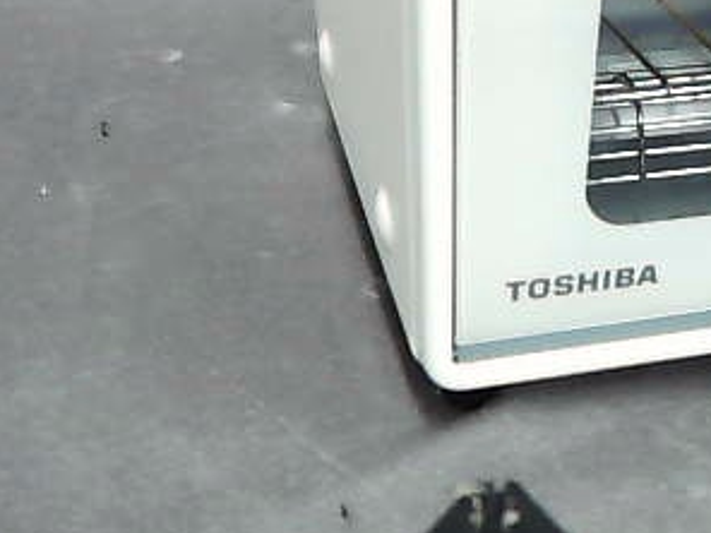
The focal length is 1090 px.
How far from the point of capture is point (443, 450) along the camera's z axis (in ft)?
0.987

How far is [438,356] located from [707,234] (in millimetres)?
76

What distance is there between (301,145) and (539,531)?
0.359 meters

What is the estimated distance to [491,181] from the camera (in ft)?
0.826

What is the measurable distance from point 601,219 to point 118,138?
262 millimetres

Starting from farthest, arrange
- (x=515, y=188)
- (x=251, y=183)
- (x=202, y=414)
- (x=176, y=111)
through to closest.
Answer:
(x=176, y=111), (x=251, y=183), (x=202, y=414), (x=515, y=188)

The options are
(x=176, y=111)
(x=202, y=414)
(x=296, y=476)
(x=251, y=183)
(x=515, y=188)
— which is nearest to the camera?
(x=515, y=188)

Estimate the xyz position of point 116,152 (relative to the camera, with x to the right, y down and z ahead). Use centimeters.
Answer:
(-9.5, -4.6, 45.9)

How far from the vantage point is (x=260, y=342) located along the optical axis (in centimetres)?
34.7

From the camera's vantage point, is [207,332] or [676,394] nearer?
[676,394]

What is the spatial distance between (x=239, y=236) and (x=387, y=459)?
13.0 cm

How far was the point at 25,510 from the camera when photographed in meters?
0.291

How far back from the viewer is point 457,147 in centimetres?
24.5

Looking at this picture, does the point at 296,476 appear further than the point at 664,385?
No

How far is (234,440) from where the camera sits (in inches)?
12.18

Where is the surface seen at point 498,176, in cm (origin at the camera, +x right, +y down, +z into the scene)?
(3.3, -2.1, 25.1)

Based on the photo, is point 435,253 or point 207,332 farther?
point 207,332

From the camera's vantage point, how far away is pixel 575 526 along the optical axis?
0.901ft

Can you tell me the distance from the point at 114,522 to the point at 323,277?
12.0 cm

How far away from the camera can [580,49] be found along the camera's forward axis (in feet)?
0.776

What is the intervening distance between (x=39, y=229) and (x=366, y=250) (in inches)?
4.65

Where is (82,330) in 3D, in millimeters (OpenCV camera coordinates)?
(-85, 20, 356)

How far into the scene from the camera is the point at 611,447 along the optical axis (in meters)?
0.298
